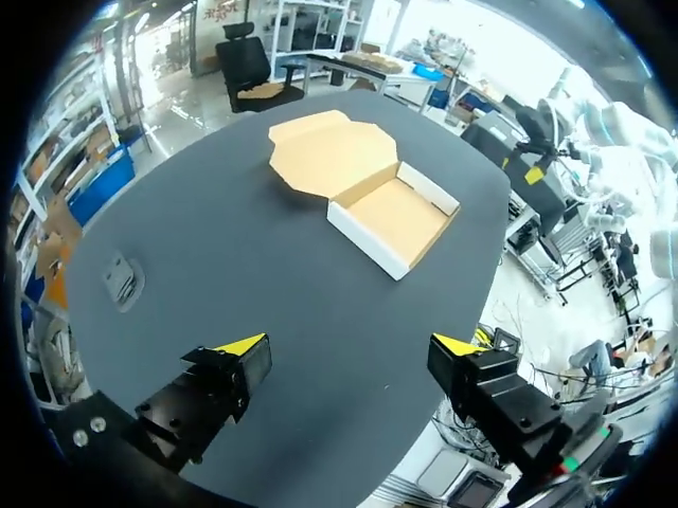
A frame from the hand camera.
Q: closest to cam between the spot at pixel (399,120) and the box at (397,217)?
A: box at (397,217)
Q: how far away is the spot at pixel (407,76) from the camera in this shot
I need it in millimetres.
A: 1190
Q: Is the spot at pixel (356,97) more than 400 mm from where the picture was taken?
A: Yes.
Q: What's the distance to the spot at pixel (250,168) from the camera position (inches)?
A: 14.5
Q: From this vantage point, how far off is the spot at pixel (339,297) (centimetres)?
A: 28.7
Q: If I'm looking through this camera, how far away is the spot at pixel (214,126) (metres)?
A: 1.608
